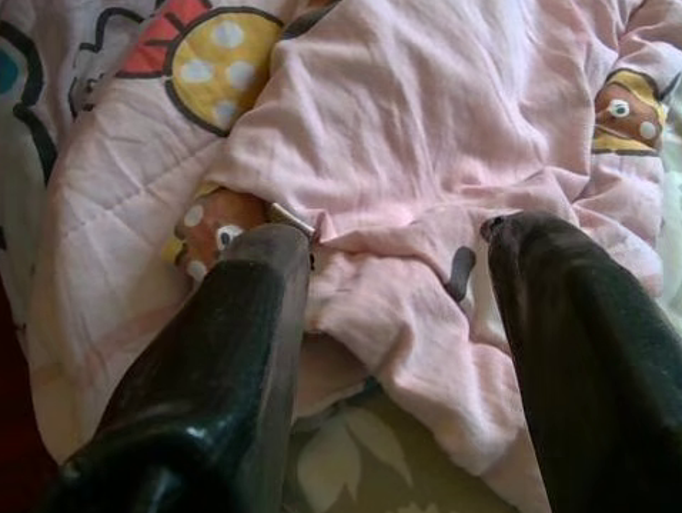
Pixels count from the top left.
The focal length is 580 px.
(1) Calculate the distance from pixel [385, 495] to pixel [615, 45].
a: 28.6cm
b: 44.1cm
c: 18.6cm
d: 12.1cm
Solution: a
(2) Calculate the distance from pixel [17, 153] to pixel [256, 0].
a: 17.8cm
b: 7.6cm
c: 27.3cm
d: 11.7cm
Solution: a
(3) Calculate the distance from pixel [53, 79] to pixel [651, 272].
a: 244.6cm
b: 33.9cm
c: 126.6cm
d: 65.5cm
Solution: b
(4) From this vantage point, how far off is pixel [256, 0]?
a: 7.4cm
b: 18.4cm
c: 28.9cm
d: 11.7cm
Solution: c
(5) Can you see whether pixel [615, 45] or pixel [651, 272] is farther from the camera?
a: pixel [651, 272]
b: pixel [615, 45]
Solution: b
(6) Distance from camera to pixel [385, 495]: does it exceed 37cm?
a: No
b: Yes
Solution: a
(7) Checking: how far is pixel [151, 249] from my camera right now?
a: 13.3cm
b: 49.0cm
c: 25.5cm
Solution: c
